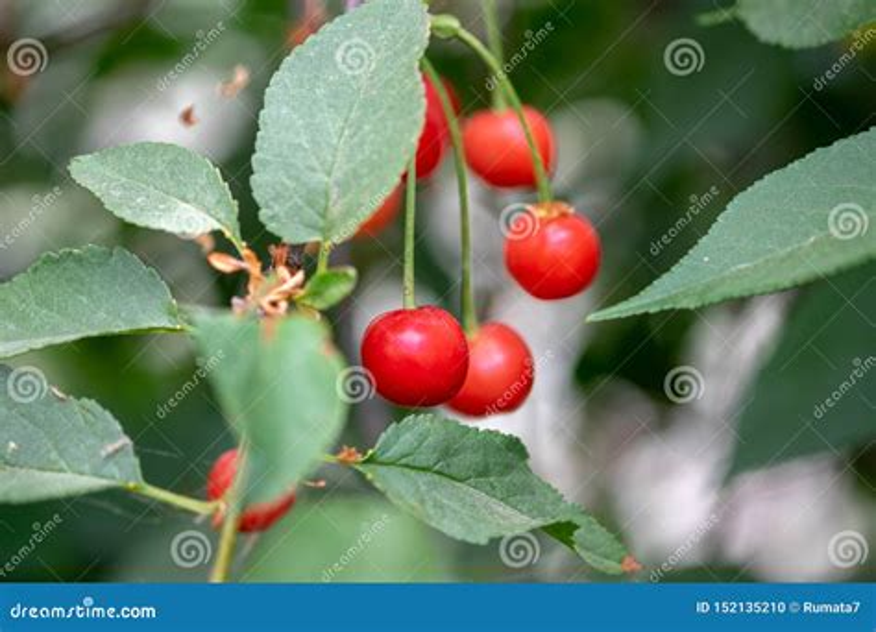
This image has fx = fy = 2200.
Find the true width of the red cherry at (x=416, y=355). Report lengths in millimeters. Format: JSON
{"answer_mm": 19}
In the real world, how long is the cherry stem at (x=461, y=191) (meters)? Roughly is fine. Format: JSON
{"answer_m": 0.06}
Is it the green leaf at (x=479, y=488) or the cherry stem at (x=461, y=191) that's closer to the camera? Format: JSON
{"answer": "green leaf"}
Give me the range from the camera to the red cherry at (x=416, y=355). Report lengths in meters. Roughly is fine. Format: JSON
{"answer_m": 0.38}
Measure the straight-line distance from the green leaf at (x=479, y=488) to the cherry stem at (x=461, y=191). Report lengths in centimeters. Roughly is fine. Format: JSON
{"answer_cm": 8}
